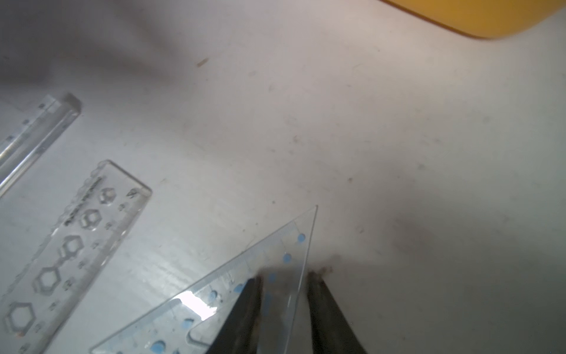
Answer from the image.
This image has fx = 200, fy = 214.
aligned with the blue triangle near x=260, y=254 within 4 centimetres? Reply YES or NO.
YES
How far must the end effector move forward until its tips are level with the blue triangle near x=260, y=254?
Around 9 millimetres forward.
